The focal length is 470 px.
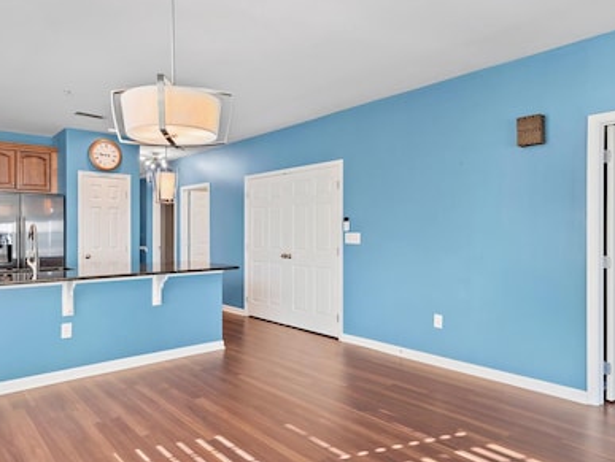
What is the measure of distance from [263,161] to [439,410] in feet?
13.2

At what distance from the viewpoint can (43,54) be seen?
3407mm

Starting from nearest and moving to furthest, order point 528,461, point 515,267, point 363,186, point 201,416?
point 528,461 → point 201,416 → point 515,267 → point 363,186

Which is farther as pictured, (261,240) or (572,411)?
(261,240)

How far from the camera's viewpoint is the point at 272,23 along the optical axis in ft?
9.76

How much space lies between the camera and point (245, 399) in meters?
3.39

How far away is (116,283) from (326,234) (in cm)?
240

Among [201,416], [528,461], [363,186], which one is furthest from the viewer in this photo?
[363,186]

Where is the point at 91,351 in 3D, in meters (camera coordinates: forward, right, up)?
(3.88, -1.85, -1.03)

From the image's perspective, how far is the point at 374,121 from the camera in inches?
192

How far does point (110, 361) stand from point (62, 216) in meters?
2.76

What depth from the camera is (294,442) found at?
2732 mm

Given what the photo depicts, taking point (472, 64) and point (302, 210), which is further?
point (302, 210)

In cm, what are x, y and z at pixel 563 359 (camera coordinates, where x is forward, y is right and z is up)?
(352, 185, -94)

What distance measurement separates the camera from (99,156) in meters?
6.10

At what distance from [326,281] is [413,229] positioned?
136 centimetres

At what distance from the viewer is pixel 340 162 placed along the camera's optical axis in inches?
205

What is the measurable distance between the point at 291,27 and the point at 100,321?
9.30 feet

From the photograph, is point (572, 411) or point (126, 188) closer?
point (572, 411)

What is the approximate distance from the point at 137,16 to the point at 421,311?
11.0ft

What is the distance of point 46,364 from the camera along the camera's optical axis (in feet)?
11.9

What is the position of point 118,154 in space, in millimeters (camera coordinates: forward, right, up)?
(6321, -2625, 1053)

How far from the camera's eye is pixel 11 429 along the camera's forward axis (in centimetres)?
279
